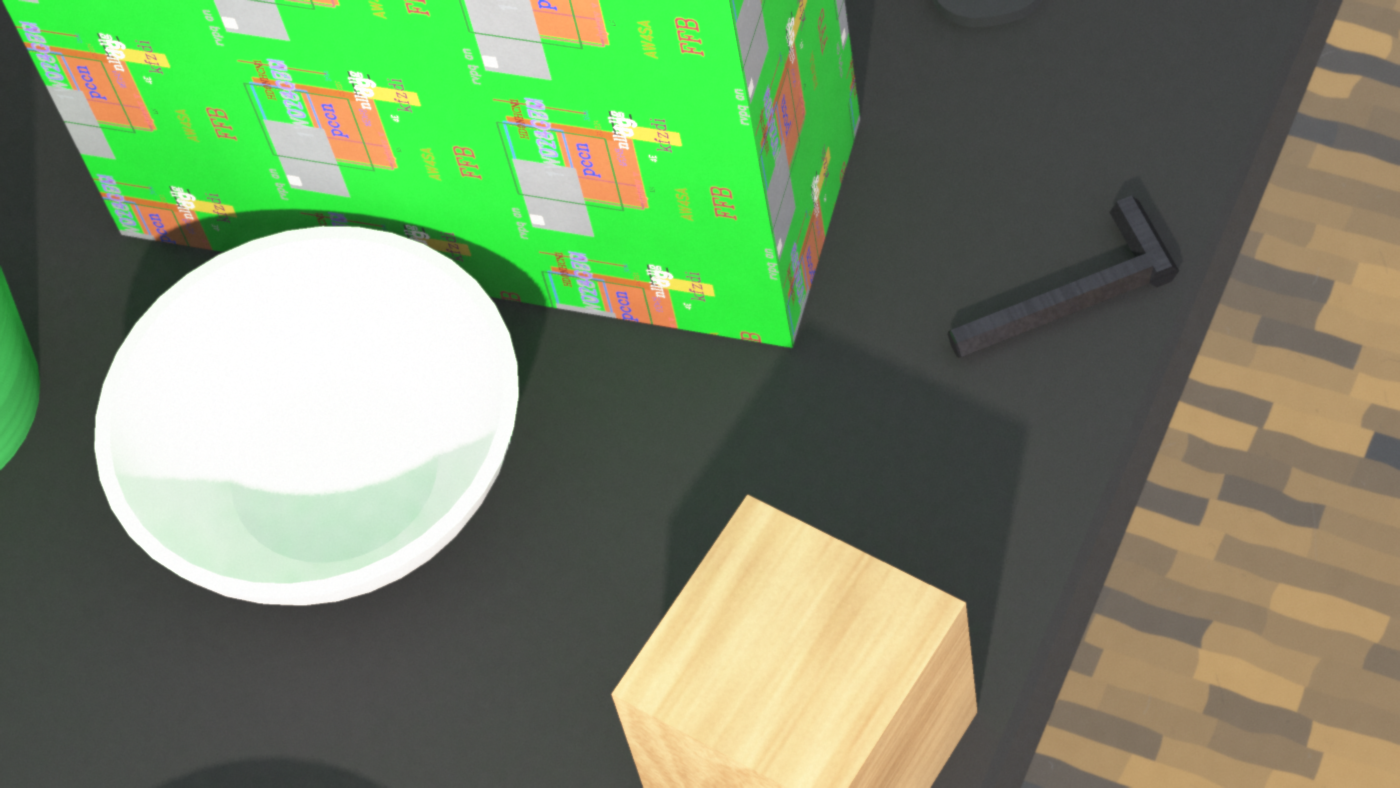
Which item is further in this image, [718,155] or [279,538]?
[279,538]

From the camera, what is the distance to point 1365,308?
1454 mm

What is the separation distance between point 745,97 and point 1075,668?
0.851 meters

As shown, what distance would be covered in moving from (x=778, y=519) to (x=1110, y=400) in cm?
9.2

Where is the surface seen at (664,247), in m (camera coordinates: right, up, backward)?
(-0.007, 0.029, -0.613)

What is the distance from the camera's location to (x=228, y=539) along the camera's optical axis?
620 millimetres

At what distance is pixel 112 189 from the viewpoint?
65.4 cm

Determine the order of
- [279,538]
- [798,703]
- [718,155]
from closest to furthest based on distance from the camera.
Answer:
[798,703] < [718,155] < [279,538]

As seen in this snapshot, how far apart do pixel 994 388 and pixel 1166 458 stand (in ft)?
2.681

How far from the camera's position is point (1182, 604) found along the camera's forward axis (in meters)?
1.387

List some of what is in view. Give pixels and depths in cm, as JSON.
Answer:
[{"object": "bowl", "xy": [308, 415], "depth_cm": 63.6}]

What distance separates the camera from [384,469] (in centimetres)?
62.7

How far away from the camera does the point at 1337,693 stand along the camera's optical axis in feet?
4.446

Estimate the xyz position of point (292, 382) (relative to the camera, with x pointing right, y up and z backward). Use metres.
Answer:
(-0.085, 0.002, -0.640)

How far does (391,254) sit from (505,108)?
0.055m

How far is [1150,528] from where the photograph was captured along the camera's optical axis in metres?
1.408

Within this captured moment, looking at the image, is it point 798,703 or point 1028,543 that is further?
point 1028,543

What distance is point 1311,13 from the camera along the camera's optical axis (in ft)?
2.180
